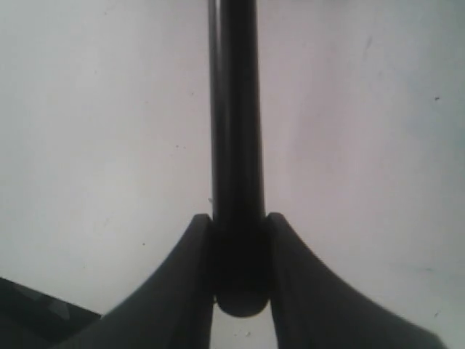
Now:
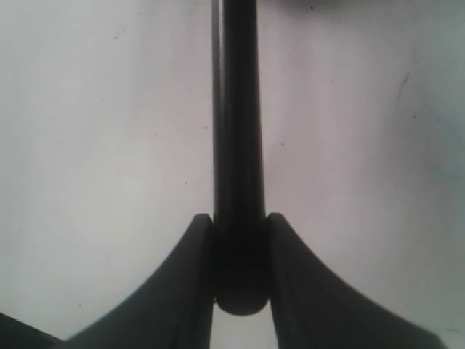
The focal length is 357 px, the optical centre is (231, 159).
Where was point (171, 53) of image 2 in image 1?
[162, 29]
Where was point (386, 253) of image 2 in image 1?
[362, 203]
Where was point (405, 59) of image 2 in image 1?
[371, 25]
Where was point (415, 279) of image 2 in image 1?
[388, 226]
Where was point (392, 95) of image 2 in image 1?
[362, 58]
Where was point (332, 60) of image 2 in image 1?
[307, 29]
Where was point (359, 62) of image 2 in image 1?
[331, 29]
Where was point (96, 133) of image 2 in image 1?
[96, 107]
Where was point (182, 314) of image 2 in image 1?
on the gripper
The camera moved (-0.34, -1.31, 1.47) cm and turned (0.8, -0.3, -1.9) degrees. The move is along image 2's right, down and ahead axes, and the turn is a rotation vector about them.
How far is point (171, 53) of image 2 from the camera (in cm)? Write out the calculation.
Match in image 1: (162, 29)
Lens distortion: small
Without the rotation = (162, 29) rotated by (-0.8, 0.3, 1.9) degrees = (169, 33)
Disparity in y = 33 - 53 = -20 px
Pixels from centre = 33 - 159 = -126 px
Depth = (focal length * move down - pixels from centre * move ahead) / disparity = (357 * (-1.31) - (-126) * 1.47) / (-20) = (-467.67 - (-185.22)) / (-20) = -282.45 / (-20) = 14.1 cm
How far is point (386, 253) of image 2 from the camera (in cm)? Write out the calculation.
Match in image 1: (362, 203)
Lens distortion: small
Without the rotation = (362, 203) rotated by (-0.8, 0.3, 1.9) degrees = (363, 213)
Disparity in y = 213 - 253 = -40 px
Pixels from centre = 213 - 159 = 54 px
Depth = (focal length * move down - pixels from centre * move ahead) / disparity = (357 * (-1.31) - 54 * 1.47) / (-40) = (-467.67 - 79.38) / (-40) = -547.05 / (-40) = 13.7 cm
